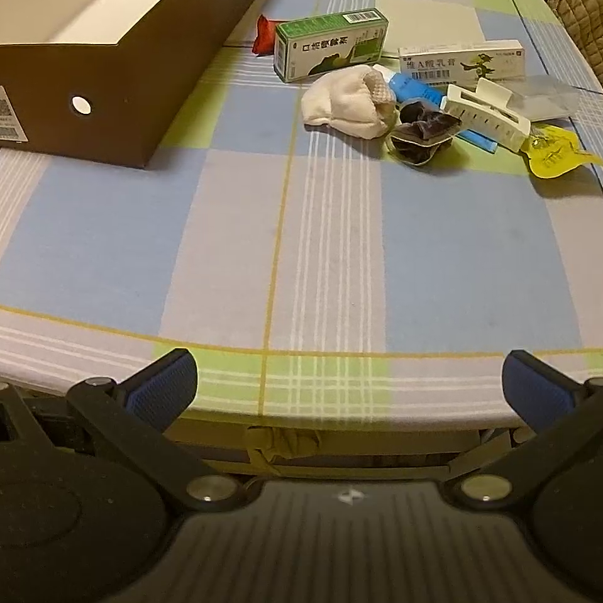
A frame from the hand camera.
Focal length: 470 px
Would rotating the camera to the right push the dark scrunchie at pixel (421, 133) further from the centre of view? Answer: no
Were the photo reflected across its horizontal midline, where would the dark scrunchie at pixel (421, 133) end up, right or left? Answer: right
